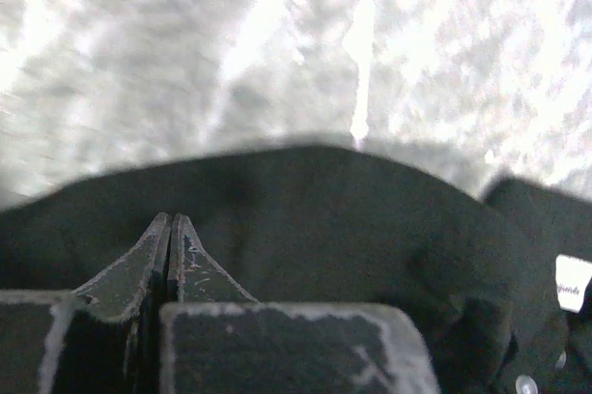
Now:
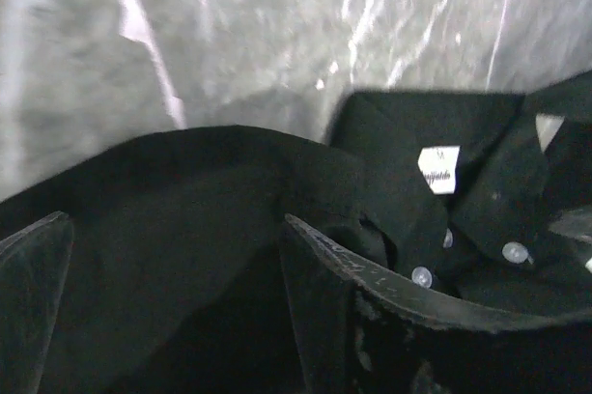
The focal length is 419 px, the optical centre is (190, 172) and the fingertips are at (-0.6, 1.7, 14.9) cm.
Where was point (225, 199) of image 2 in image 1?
[371, 235]
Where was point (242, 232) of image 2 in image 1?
[373, 273]
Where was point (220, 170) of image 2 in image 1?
[379, 204]
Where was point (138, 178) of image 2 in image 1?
[306, 183]
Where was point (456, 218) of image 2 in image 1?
[579, 341]
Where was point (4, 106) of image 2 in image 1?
[225, 75]
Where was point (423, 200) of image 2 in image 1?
[550, 309]
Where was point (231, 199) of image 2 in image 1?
[376, 236]
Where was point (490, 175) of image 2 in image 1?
out of view
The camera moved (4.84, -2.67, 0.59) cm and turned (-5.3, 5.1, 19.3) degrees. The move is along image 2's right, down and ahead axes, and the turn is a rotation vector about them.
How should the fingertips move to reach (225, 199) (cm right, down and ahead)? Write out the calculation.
Same point in image 1: (371, 235)
Lens distortion: small
Corrected for the turn = (371, 235) rotated by (5.3, -5.1, -19.3) degrees = (332, 140)
Parallax in x = 332 - 225 = 107 px
Pixels from centre = 332 - 190 = 142 px
Depth = (focal length * move right - pixels from centre * move ahead) / parallax = (419 * 4.84 - 142 * 0.59) / 107 = (2027.96 - 83.78) / 107 = 1944.18 / 107 = 18.2 cm
Right of the camera = (x - centre x) * depth / focal length = (225 - 190) * 18.2 / 419 = 1.5 cm
Down from the camera = (y - centre y) * depth / focal length = (199 - 172) * 18.2 / 419 = 1.2 cm
Offset = (right, down, depth) - fingertips = (1.5, 1.2, 18.2) - (-0.6, 1.7, 14.9) = (2.1, -0.5, 3.3) cm
If I closed now, would that point be between the fingertips? no
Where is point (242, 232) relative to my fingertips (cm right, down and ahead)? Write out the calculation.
Same point in image 1: (373, 273)
Lens distortion: small
Corrected for the turn = (373, 273) rotated by (5.3, -5.1, -19.3) degrees = (344, 174)
Parallax in x = 344 - 242 = 102 px
Pixels from centre = 344 - 190 = 154 px
Depth = (focal length * move right - pixels from centre * move ahead) / parallax = (419 * 4.84 - 154 * 0.59) / 102 = (2027.96 - 90.86) / 102 = 1937.1 / 102 = 19.0 cm
Right of the camera = (x - centre x) * depth / focal length = (242 - 190) * 19.0 / 419 = 2.4 cm
Down from the camera = (y - centre y) * depth / focal length = (232 - 172) * 19.0 / 419 = 2.7 cm
Offset = (right, down, depth) - fingertips = (2.4, 2.7, 19.0) - (-0.6, 1.7, 14.9) = (3.0, 1.0, 4.1) cm
If I closed now, would that point be between the fingertips? no
